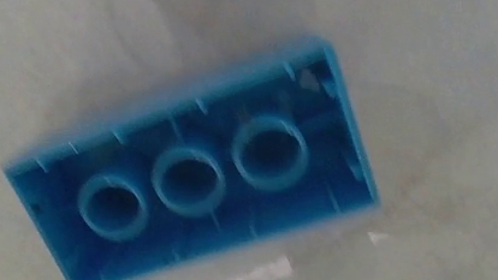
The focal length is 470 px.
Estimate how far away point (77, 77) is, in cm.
10.6
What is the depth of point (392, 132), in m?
0.105
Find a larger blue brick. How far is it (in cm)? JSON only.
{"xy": [249, 154], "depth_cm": 9.2}
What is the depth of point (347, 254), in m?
0.116
